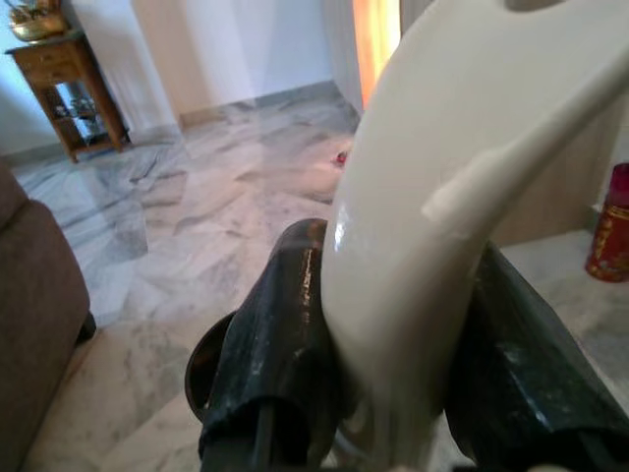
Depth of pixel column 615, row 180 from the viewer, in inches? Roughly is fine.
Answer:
36 inches
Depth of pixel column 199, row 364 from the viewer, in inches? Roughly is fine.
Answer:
29 inches
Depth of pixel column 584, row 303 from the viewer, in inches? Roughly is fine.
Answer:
38 inches
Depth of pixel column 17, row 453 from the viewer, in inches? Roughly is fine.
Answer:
32 inches
